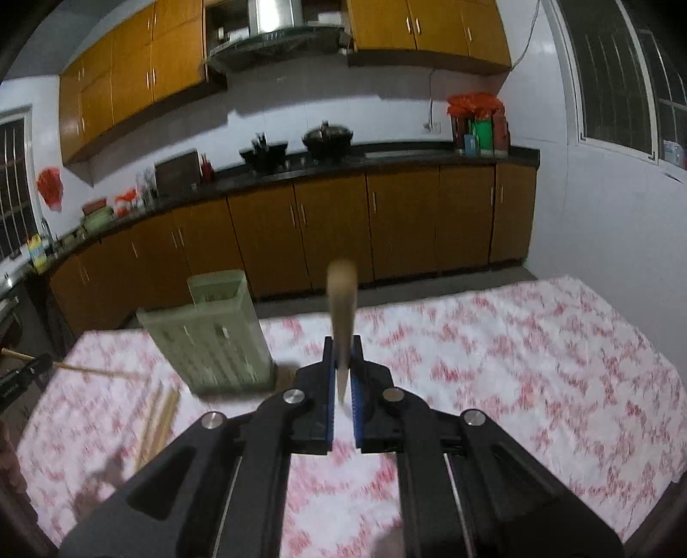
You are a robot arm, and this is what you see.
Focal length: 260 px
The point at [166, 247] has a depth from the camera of 55 inches.
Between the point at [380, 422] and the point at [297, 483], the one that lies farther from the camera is the point at [297, 483].
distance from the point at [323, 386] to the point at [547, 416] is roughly 12 inches
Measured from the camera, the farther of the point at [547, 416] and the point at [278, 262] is the point at [278, 262].
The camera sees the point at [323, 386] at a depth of 3 inches.
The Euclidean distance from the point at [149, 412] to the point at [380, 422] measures 15 inches.
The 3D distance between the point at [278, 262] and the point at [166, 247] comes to 30 inches.
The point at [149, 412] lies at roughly 11 inches from the camera.
